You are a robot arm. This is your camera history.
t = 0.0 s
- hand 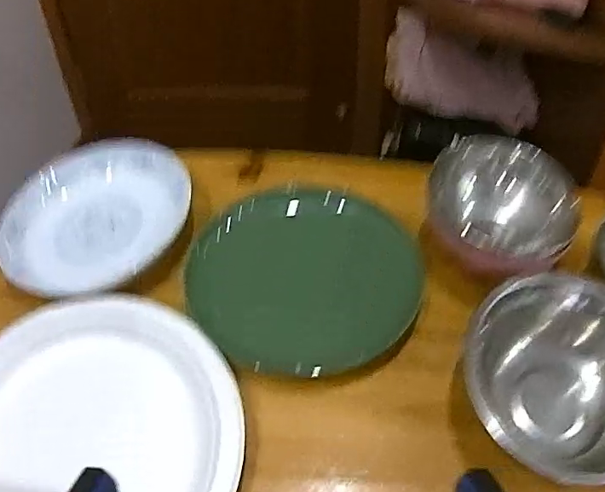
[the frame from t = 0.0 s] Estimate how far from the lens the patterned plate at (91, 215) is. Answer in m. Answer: 0.446
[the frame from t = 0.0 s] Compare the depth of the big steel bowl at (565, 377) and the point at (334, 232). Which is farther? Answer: point at (334, 232)
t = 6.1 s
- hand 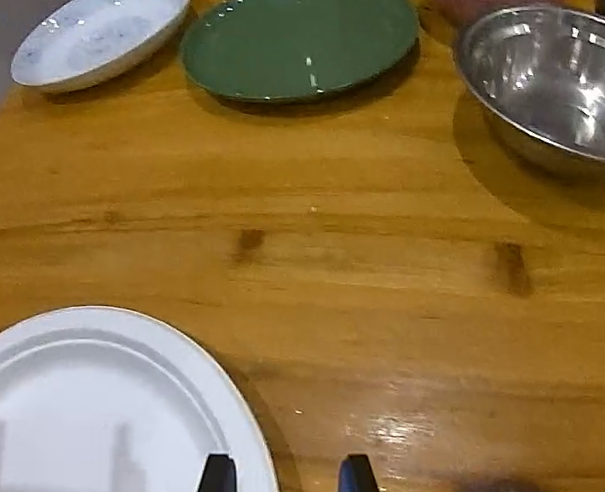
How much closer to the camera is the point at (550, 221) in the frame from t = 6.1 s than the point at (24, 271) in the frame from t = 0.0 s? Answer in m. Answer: 0.128
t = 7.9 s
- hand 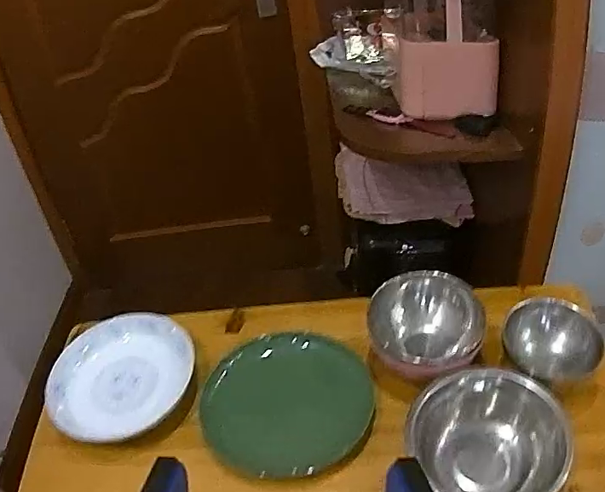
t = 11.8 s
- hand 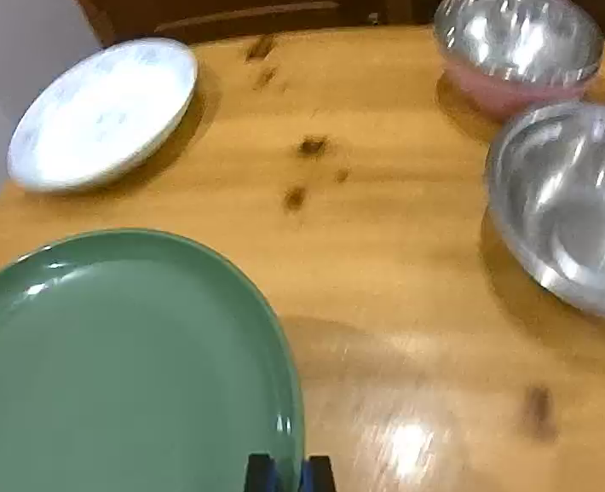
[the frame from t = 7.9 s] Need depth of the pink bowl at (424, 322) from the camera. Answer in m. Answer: 0.529
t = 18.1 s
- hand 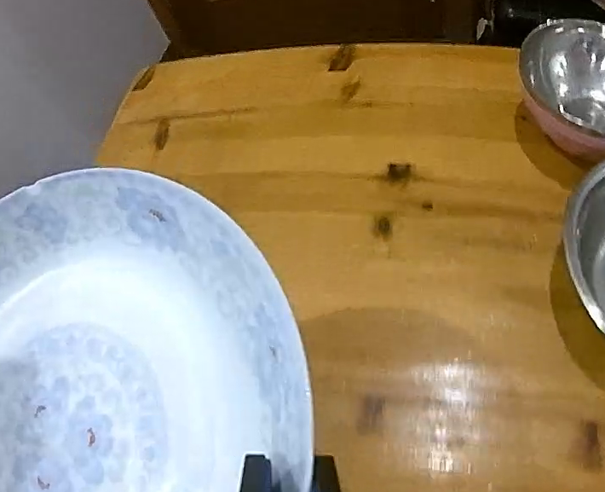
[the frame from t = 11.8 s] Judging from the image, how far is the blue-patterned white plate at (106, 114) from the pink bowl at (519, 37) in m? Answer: 0.348
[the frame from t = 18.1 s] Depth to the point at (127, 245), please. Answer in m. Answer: 0.176
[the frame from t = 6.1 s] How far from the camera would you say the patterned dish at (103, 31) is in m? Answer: 0.453
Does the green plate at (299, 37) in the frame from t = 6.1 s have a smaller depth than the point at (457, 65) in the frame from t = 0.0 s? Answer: yes
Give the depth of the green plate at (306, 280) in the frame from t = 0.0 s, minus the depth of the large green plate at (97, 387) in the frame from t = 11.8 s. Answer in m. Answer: 0.229
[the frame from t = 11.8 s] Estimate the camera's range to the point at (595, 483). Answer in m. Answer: 0.214
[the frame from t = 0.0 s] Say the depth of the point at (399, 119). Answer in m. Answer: 1.070
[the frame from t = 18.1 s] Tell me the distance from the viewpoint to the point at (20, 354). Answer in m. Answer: 0.169
